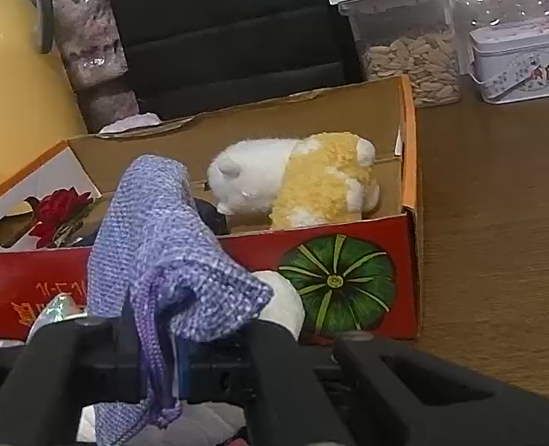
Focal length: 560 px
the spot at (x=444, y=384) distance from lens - 3in.
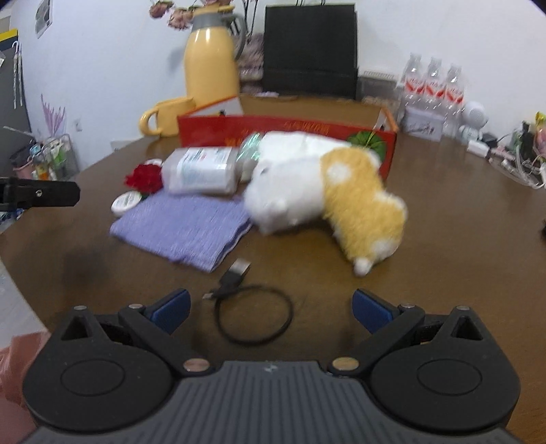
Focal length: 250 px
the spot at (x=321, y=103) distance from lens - 19in.
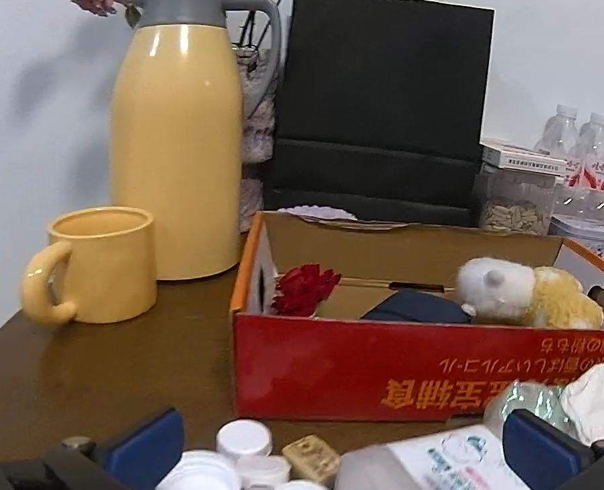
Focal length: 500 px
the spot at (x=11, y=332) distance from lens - 14in.
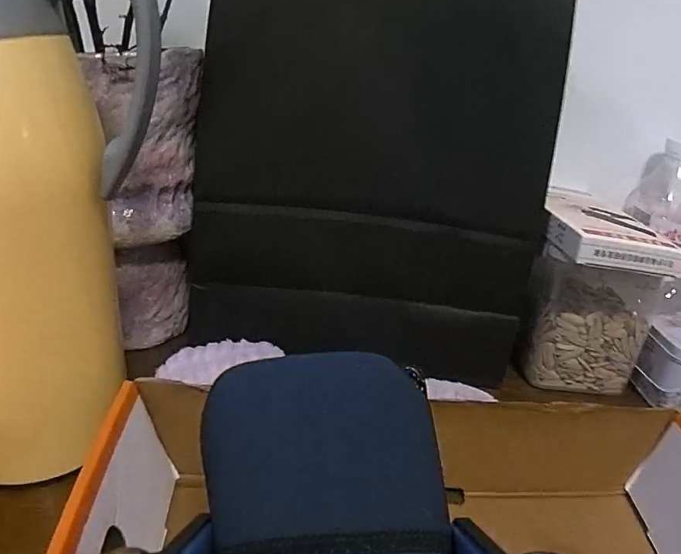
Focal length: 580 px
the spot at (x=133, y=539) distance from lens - 9in.
